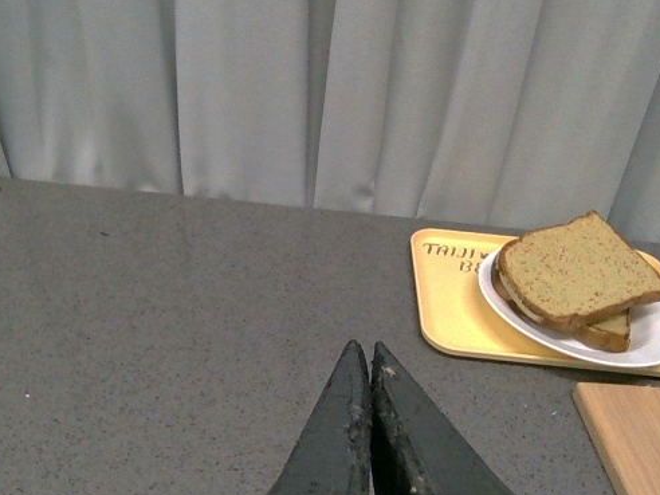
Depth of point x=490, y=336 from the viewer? The camera is 54.7 centimeters from point x=490, y=336.
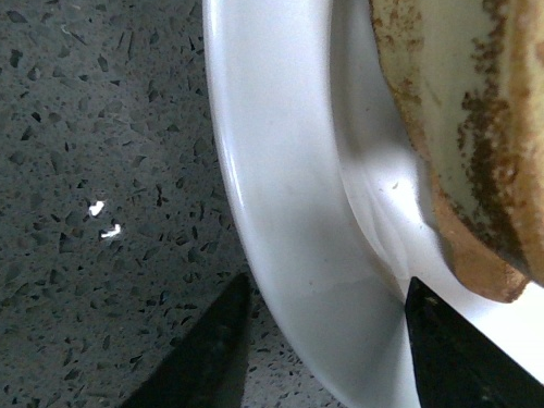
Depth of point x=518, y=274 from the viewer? The camera is 11.8 centimeters from point x=518, y=274.
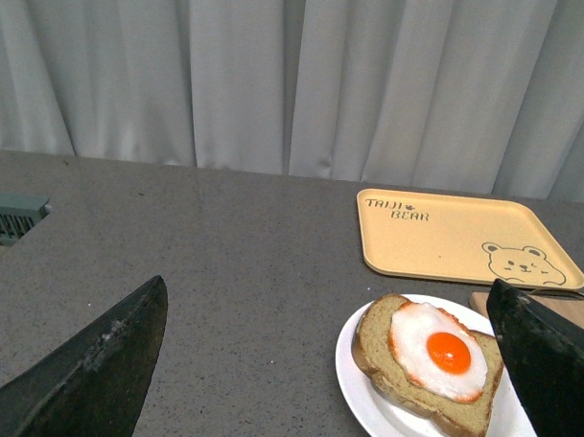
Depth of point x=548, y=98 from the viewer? The camera is 65.5 centimeters from point x=548, y=98.
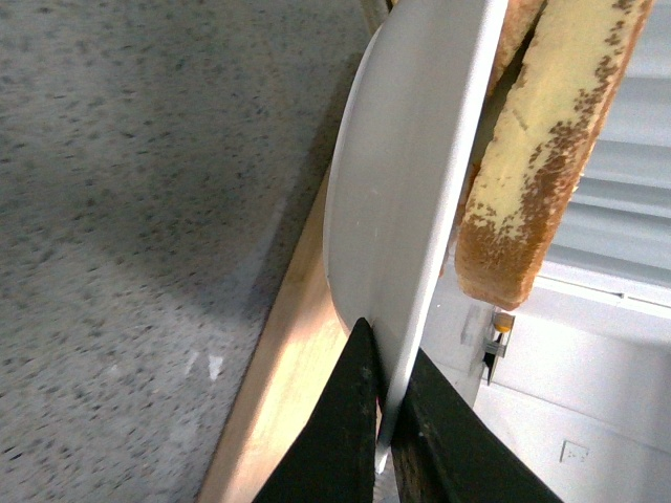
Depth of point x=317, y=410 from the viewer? The camera is 7.1 centimeters from point x=317, y=410.
